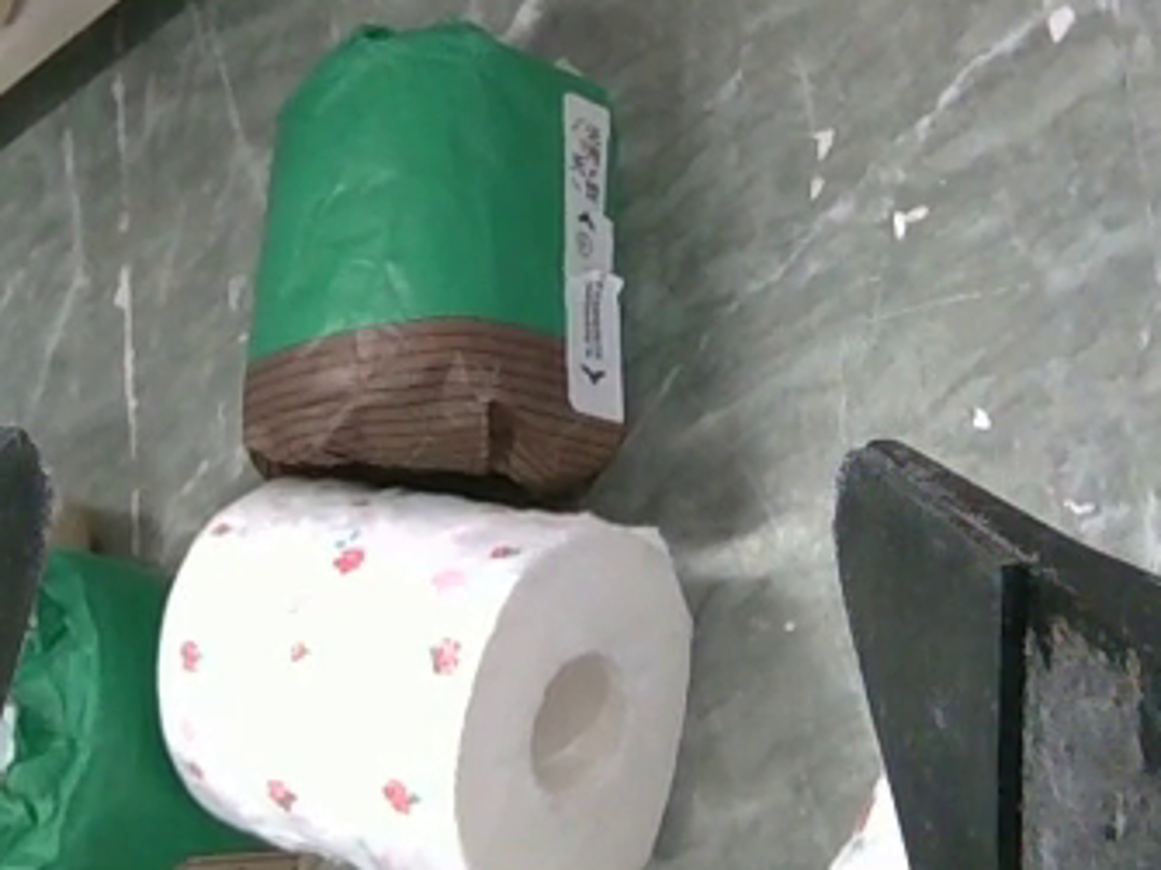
(1) How much is the width of the green-wrapped roll at 438,289 in cm?
Solution: Approximately 10.9 centimetres
(2) Find which of the green-wrapped roll at 438,289 and the pink-dotted white roll at 414,688 lies farther from the camera.
Solution: The green-wrapped roll
(3) Estimate the distance between the camera and the white sticker at 590,292. Give it in cm.
Solution: Approximately 40.4 centimetres
